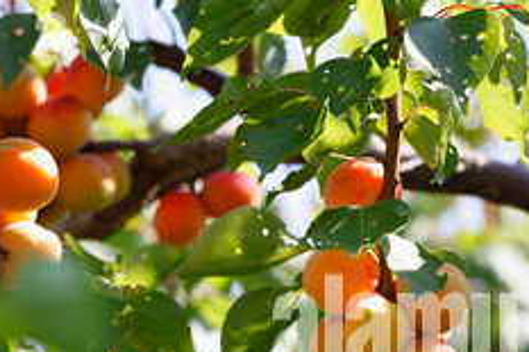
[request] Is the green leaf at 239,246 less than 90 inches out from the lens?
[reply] yep
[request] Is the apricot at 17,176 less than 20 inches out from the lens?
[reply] nope
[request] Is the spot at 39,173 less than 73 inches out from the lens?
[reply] yep
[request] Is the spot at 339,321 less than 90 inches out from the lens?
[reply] yep
